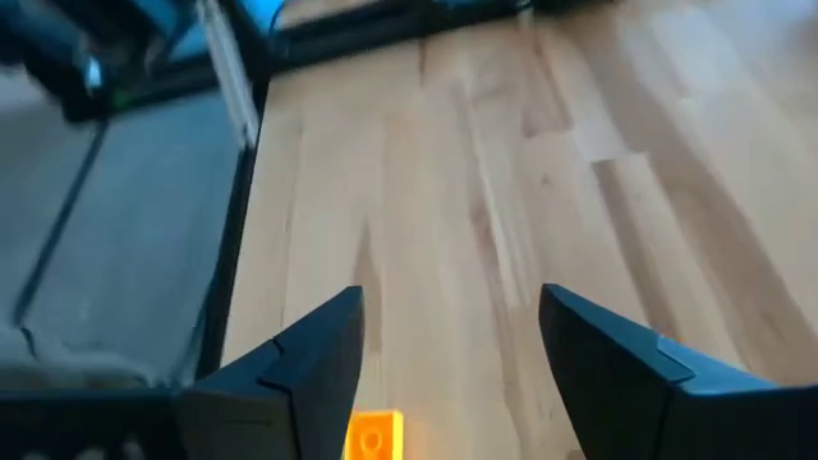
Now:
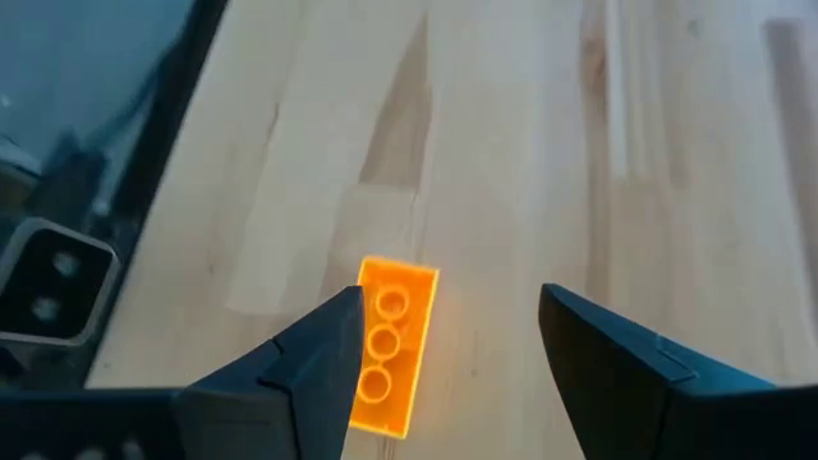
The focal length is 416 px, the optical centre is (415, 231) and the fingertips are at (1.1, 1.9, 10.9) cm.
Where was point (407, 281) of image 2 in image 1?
[378, 424]
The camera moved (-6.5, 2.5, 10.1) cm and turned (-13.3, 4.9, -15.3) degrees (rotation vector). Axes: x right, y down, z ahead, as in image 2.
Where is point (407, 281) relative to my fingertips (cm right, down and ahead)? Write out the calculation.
Match in image 1: (378, 424)
Lens distortion: small
Corrected for the turn = (378, 424) rotated by (13.3, -4.9, 15.3) degrees = (311, 300)
Parallax in x = 311 - 407 = -96 px
Pixels from centre = 311 - 415 = -104 px
Depth = (focal length * move right - pixels from centre * move ahead) / parallax = (416 * (-6.5) - (-104) * 10.1) / (-96) = (-2704 - (-1050.4)) / (-96) = -1653.6 / (-96) = 17.2 cm
Right of the camera = (x - centre x) * depth / focal length = (407 - 415) * 17.2 / 416 = -0.3 cm
Down from the camera = (y - centre y) * depth / focal length = (281 - 231) * 17.2 / 416 = 2.1 cm
Offset = (right, down, depth) - fingertips = (-0.3, 2.1, 17.2) - (1.1, 1.9, 10.9) = (-1.4, 0.2, 6.3) cm
Is that point where the fingertips would close? no
